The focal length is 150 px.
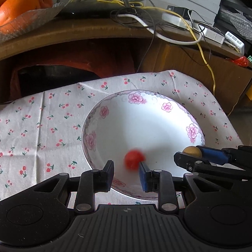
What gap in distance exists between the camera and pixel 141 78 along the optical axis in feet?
0.992

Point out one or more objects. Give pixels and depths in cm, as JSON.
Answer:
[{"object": "flowered plate", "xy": [108, 135], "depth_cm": 22.0}, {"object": "brown fruit", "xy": [192, 152], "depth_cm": 17.0}, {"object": "blurred red fruit", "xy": [134, 159], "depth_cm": 19.4}]

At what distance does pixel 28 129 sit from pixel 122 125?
0.170 metres

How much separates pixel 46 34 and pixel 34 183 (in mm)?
233

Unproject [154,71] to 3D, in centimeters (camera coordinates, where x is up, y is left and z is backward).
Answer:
(14.6, -7.6, -36.4)

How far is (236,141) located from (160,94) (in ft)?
0.680

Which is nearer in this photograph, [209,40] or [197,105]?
[197,105]

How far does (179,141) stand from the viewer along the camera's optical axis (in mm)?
230

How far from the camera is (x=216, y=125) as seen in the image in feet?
0.910

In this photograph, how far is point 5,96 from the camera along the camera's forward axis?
25.6 centimetres

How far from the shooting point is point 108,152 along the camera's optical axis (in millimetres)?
204

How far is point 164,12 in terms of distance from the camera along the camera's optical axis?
17.05 inches

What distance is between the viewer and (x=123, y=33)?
0.754 feet

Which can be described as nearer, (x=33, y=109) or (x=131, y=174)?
(x=131, y=174)

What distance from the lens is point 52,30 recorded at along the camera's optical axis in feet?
0.613

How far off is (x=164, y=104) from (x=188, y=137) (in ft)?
0.241

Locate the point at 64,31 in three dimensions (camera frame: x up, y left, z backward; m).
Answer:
(0.156, 0.101, -0.186)

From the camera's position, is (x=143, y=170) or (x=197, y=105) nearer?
(x=143, y=170)
